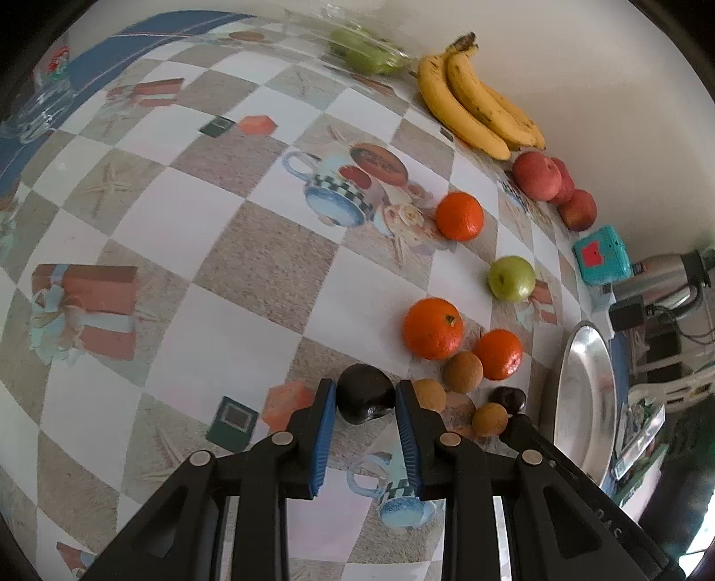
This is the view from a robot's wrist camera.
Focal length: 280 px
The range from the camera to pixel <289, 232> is 15.5 cm.
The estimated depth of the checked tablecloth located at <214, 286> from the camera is 12.9 cm.
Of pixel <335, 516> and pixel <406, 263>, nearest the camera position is pixel <335, 516>.
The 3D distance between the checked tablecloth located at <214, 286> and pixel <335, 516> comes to 14.1 cm.
